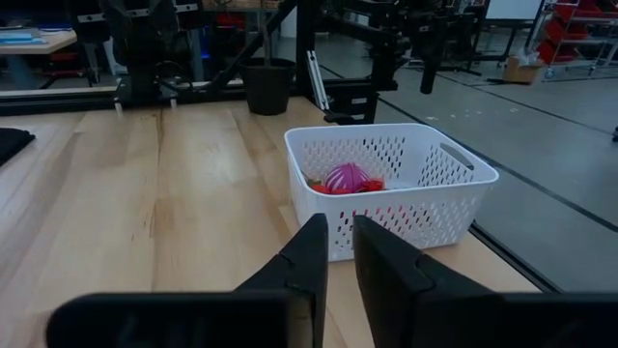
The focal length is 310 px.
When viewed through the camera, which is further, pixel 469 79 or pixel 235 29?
pixel 469 79

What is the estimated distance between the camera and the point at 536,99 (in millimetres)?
3674

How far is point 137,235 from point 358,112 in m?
0.675

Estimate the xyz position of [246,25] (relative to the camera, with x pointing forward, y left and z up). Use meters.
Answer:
(3.234, 0.670, 1.575)

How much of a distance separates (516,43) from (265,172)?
16.756 feet

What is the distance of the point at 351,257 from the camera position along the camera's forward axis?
1.011 ft

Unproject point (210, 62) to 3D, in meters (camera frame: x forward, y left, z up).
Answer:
(3.358, 1.081, 1.238)

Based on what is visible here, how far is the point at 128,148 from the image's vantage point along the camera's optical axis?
50.2 centimetres

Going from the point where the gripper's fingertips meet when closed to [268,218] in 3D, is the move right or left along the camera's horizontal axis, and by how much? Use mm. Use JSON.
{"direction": "left", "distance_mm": 59}

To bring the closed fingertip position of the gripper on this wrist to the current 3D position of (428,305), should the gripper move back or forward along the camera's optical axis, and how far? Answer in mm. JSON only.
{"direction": "back", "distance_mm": 56}

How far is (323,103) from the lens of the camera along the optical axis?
71.9 cm

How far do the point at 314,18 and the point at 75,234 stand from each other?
2.086ft

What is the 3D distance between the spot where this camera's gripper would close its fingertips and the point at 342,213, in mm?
159

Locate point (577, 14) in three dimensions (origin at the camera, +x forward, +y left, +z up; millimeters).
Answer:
(3591, -3093, 1891)

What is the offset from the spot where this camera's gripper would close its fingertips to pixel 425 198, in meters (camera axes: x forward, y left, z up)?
(0.164, -0.090, 0.000)

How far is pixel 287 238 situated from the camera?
33.8cm

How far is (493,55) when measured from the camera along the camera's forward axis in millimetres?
4280

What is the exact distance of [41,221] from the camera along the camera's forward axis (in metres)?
0.341

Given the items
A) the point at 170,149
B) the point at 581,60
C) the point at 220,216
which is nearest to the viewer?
the point at 220,216

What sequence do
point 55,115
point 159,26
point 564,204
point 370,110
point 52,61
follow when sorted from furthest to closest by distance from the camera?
point 52,61 > point 564,204 > point 370,110 > point 55,115 > point 159,26

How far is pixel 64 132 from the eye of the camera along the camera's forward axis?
0.541m

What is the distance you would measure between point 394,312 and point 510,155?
2.703 meters

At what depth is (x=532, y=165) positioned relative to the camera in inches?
86.76

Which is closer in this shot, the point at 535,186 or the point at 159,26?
the point at 159,26

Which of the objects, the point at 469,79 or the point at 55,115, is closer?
the point at 55,115

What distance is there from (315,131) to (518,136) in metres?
2.893

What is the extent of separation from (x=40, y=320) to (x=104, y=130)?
1.320ft
